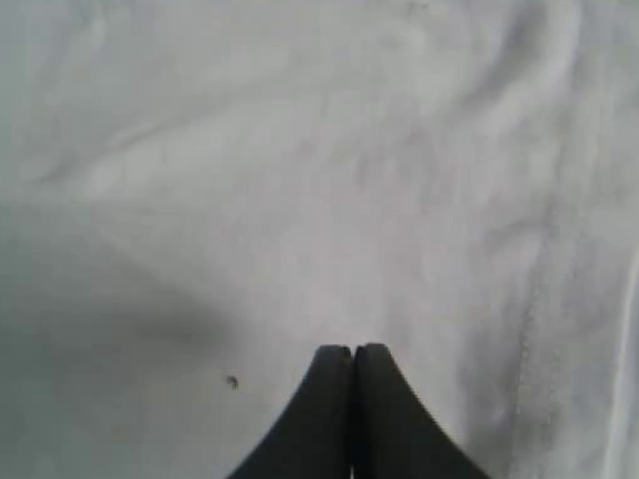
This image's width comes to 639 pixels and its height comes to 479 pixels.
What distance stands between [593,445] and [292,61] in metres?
0.122

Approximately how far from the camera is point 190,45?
0.166 m

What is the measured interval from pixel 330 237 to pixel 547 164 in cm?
5.8

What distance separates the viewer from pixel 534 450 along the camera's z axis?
150mm

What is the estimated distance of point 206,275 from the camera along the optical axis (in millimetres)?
162

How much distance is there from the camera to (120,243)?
6.52 inches

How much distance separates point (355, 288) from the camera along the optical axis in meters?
0.157

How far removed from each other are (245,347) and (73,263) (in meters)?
0.051

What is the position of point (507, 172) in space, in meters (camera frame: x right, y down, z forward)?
(0.048, -0.017, 0.153)

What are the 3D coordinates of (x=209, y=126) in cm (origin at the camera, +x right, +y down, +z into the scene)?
(-2.9, -3.0, 16.4)

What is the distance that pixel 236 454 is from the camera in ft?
0.523

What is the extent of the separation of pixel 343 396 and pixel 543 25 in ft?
0.366

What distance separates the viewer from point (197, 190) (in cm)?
16.4

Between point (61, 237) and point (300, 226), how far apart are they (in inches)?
2.50

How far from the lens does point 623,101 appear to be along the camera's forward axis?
0.151m

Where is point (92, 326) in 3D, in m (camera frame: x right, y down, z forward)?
(-0.059, 0.023, 0.166)

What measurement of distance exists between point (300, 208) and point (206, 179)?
2.6 cm

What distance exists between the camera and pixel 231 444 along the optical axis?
16.0cm
